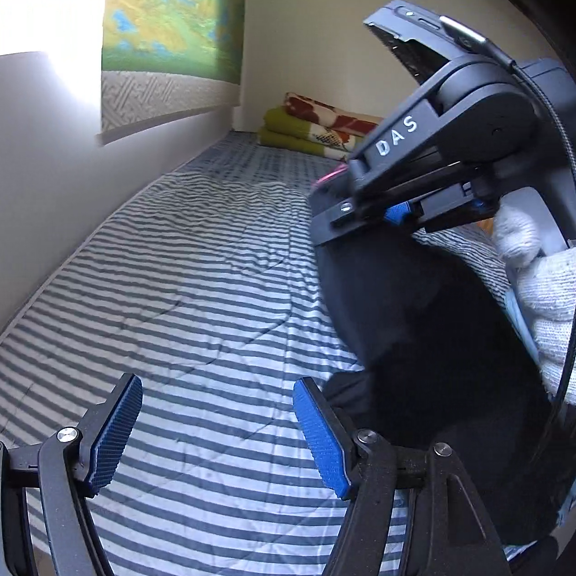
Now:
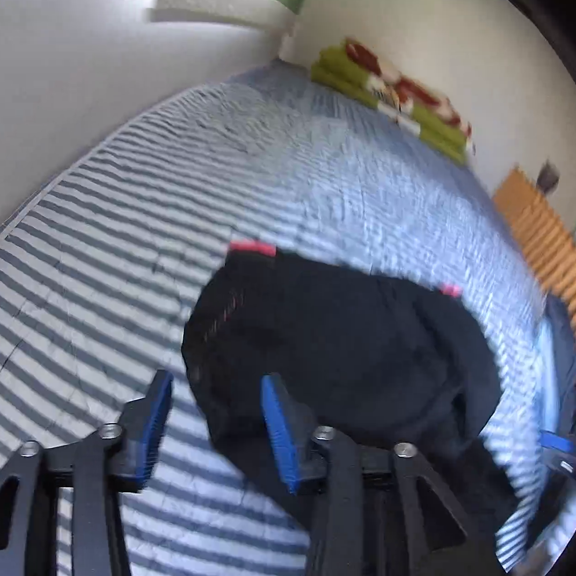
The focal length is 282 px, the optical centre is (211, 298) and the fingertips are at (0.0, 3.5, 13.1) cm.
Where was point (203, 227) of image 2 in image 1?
[154, 295]
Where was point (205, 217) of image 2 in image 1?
[156, 287]
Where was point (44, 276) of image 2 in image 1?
[51, 339]
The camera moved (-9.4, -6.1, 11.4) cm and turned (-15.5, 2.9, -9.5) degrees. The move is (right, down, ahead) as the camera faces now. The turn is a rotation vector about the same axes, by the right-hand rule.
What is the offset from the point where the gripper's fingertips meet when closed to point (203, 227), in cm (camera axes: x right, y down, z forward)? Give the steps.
In image 1: (154, 295)
Lens distortion: small
Corrected for the turn = (154, 295) rotated by (15.5, -2.9, 9.5) degrees = (144, 205)
Disparity in x = 144 - 203 = -59 px
Pixels from centre = 144 - 211 = -67 px
Depth = (focal length * move right - pixels from centre * move ahead) / disparity = (282 * (-9.4) - (-67) * 11.4) / (-59) = (-2650.8 - (-763.8)) / (-59) = -1887 / (-59) = 32.0 cm
Right of the camera = (x - centre x) * depth / focal length = (203 - 211) * 32.0 / 282 = -0.9 cm
Down from the camera = (y - centre y) * depth / focal length = (227 - 298) * 32.0 / 282 = -8.1 cm
Offset = (right, down, depth) - fingertips = (-0.9, -8.1, 32.0) - (0.0, 3.5, 13.1) = (-0.9, -11.6, 18.9) cm
Is that point where the fingertips would close? no
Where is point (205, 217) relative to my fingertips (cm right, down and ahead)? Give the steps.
In image 1: (156, 287)
Lens distortion: small
Corrected for the turn = (156, 287) rotated by (15.5, -2.9, 9.5) degrees = (147, 197)
Disparity in x = 147 - 205 = -58 px
Pixels from centre = 147 - 211 = -64 px
Depth = (focal length * move right - pixels from centre * move ahead) / disparity = (282 * (-9.4) - (-64) * 11.4) / (-58) = (-2650.8 - (-729.6)) / (-58) = -1921.2 / (-58) = 33.1 cm
Right of the camera: about -0.7 cm
Down from the camera: about -9.8 cm
Offset = (right, down, depth) - fingertips = (-0.7, -9.8, 33.1) - (0.0, 3.5, 13.1) = (-0.7, -13.3, 20.0) cm
Is that point where the fingertips would close? no
